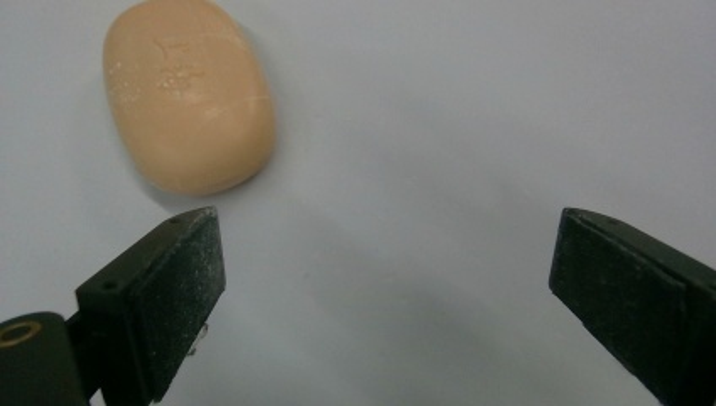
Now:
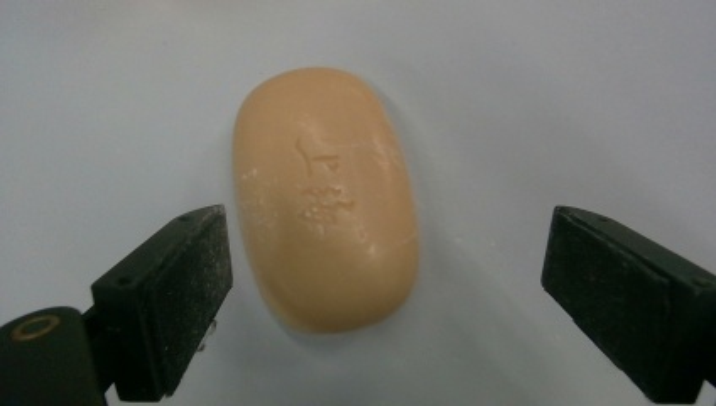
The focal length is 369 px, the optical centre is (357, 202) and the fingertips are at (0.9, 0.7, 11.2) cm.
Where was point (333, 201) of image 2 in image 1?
[187, 73]
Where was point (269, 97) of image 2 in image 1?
[130, 14]
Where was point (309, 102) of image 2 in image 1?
[164, 11]
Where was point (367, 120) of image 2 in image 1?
[213, 19]
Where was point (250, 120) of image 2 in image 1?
[115, 32]
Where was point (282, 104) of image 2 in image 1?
[141, 16]
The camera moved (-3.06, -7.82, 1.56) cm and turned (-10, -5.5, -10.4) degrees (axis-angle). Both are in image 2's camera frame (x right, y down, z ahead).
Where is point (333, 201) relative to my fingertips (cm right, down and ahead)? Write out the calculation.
Match in image 1: (187, 73)
Lens distortion: small
Without the rotation = (187, 73) rotated by (10, 5.5, 10.4) degrees = (248, -26)
Shift in y = -26 - 201 = -227 px
Pixels from centre = -26 - 202 = -228 px
Depth = (focal length · move down - pixels from centre · move ahead) / shift = (369 · (-7.82) - (-228) · 1.56) / (-227) = (-2885.58 - (-355.68)) / (-227) = -2529.9 / (-227) = 11.1 cm
Right of the camera = (x - centre x) · depth / focal length = (333 - 357) · 11.1 / 369 = -0.7 cm
Down from the camera = (y - centre y) · depth / focal length = (201 - 202) · 11.1 / 369 = 0.0 cm
Offset = (right, down, depth) - fingertips = (-0.7, 0.0, 11.1) - (0.9, 0.7, 11.2) = (-1.6, -0.7, -0.1) cm
If I closed now, would that point be between the fingertips? yes
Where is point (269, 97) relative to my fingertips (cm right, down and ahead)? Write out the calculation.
Match in image 1: (130, 14)
Lens distortion: small
Without the rotation = (130, 14) rotated by (10, 5.5, 10.4) degrees = (198, -102)
Shift in y = -102 - 97 = -199 px
Pixels from centre = -102 - 202 = -304 px
Depth = (focal length · move down - pixels from centre · move ahead) / shift = (369 · (-7.82) - (-304) · 1.56) / (-199) = (-2885.58 - (-474.24)) / (-199) = -2411.34 / (-199) = 12.1 cm
Right of the camera = (x - centre x) · depth / focal length = (269 - 357) · 12.1 / 369 = -2.9 cm
Down from the camera = (y - centre y) · depth / focal length = (97 - 202) · 12.1 / 369 = -3.4 cm
Offset = (right, down, depth) - fingertips = (-2.9, -3.4, 12.1) - (0.9, 0.7, 11.2) = (-3.8, -4.1, 0.9) cm
If I closed now, would that point be between the fingertips? no
